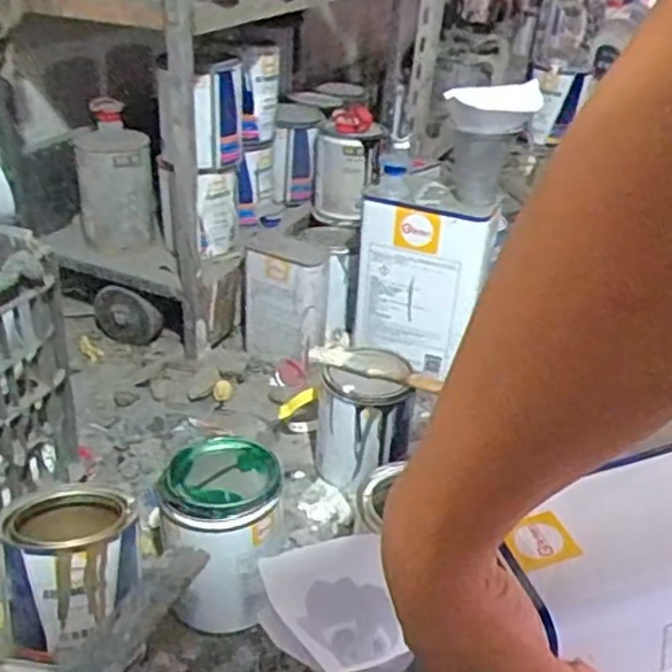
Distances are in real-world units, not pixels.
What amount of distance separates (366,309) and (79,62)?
56.9 cm

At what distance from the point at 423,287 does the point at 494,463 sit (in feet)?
2.36

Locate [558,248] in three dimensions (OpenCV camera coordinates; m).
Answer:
(0.071, -0.028, 0.243)

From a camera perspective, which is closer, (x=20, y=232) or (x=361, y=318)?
(x=20, y=232)

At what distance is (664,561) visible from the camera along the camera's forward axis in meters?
0.37

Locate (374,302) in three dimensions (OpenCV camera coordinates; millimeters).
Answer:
(52, -45, 1017)

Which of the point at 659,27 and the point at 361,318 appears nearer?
the point at 659,27

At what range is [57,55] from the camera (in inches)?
43.56

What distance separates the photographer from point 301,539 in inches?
30.04

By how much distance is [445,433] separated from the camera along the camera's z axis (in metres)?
0.29

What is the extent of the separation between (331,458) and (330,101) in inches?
29.29

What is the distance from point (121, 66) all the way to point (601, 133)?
1034 mm

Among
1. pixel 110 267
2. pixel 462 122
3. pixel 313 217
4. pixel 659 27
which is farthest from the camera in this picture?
pixel 313 217

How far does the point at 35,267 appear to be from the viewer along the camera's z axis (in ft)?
2.11

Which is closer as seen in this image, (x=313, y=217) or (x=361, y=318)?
(x=361, y=318)

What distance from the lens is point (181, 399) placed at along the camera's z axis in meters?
0.99

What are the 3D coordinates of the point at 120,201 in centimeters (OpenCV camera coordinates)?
(-29.1, -18.1, 101.9)

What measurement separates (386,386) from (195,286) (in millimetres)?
322

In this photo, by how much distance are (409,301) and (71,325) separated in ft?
1.67

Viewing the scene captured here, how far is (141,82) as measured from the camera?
1143 millimetres

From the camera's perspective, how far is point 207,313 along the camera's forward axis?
1.01 meters

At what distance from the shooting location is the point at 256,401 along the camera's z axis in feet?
3.31

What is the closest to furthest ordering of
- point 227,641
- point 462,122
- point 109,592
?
point 109,592, point 227,641, point 462,122
